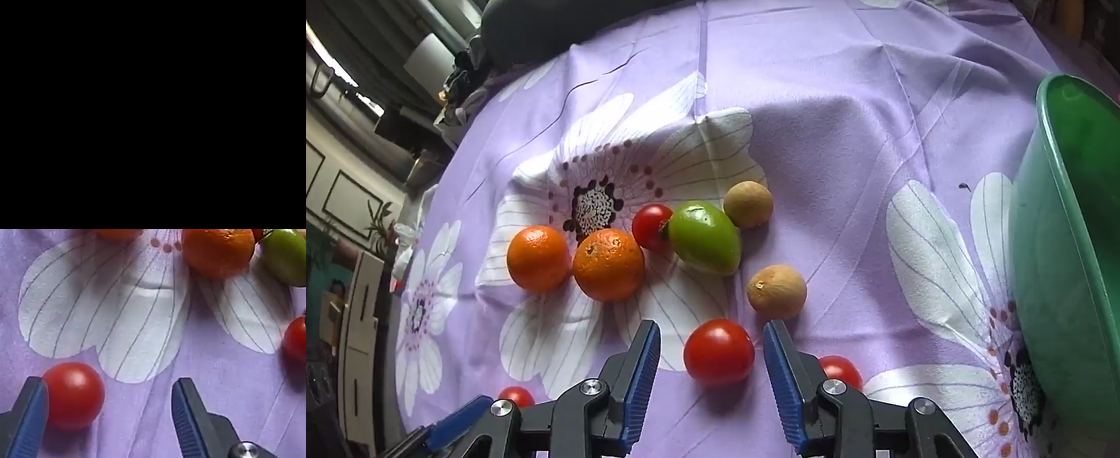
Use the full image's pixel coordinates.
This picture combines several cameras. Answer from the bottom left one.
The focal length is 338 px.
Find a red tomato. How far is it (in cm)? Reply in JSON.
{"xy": [72, 396], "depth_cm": 12.4}
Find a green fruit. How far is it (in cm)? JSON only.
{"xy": [288, 254], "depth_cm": 19.3}
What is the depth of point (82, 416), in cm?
12.5
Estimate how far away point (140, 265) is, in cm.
18.4
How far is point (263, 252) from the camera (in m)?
0.206
